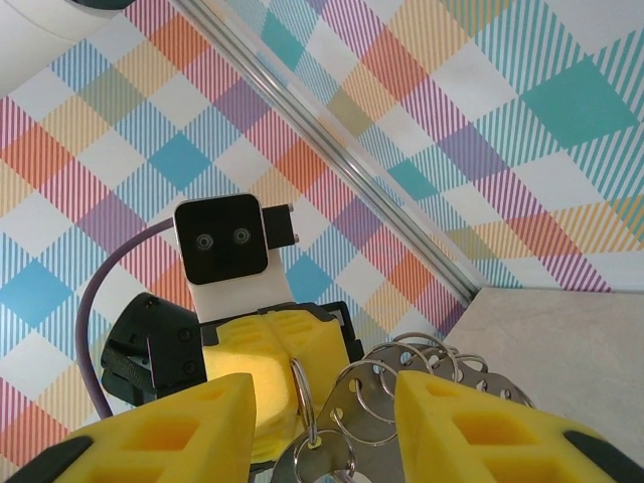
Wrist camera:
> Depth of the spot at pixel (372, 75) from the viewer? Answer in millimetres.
615 mm
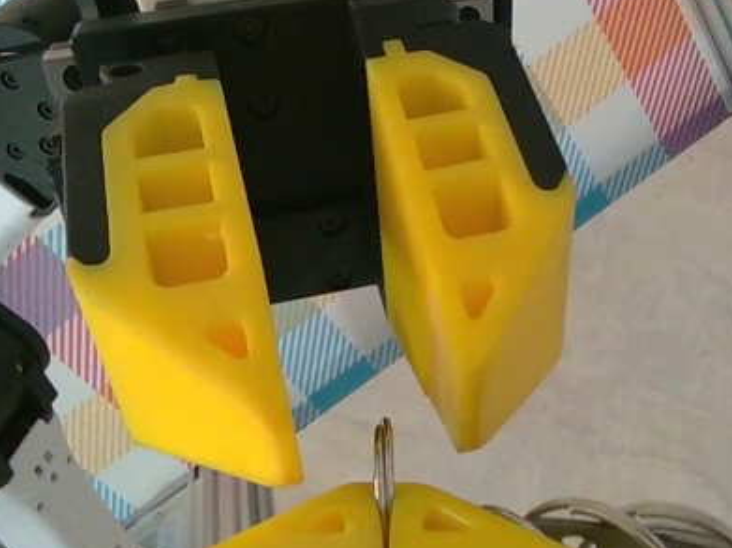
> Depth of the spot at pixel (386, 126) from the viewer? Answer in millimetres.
114 mm
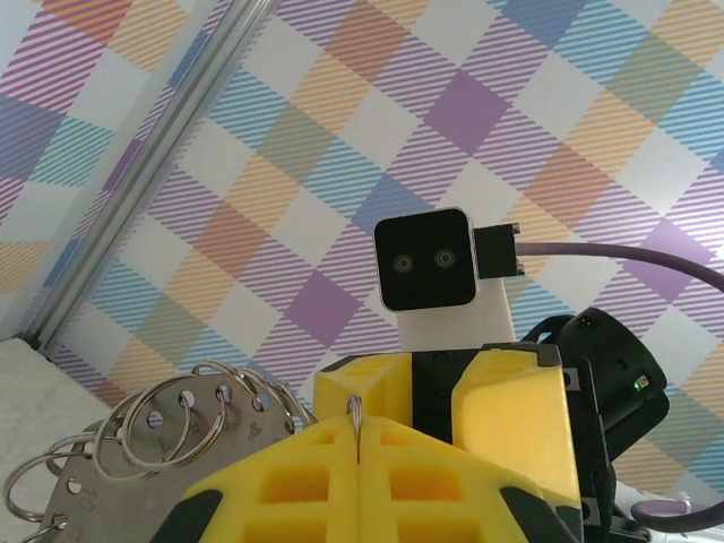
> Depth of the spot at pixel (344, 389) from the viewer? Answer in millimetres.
115 mm
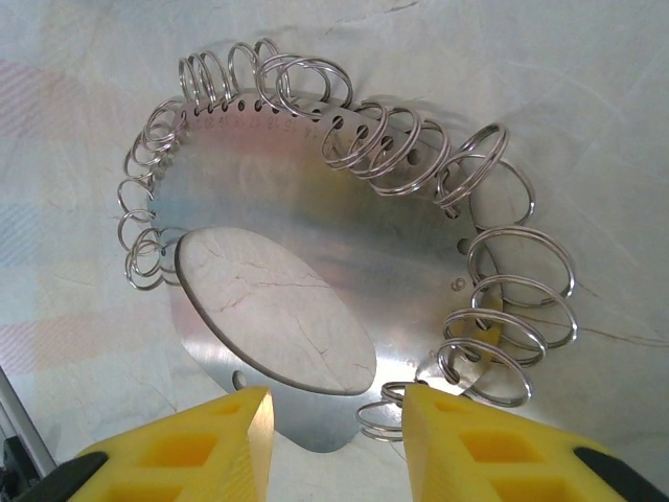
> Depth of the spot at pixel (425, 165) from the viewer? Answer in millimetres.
109 mm
